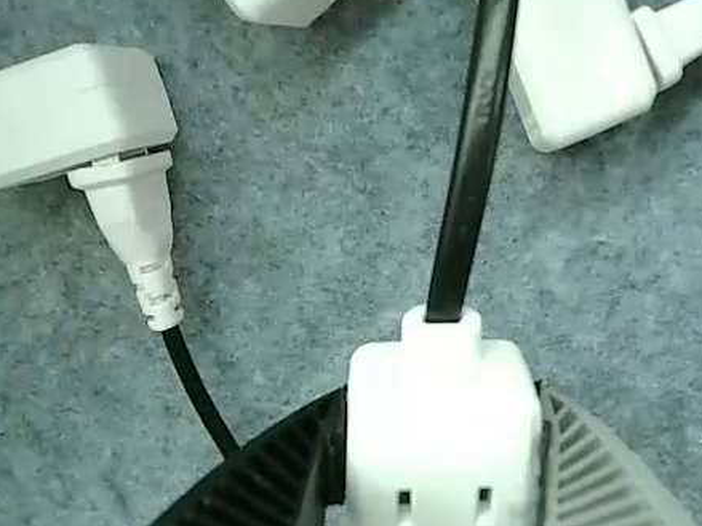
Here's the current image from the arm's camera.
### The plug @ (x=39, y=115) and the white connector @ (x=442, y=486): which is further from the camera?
the plug

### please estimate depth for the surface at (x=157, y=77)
6.5 in

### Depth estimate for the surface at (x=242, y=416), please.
7.2 in

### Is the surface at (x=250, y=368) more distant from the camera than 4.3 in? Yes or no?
yes

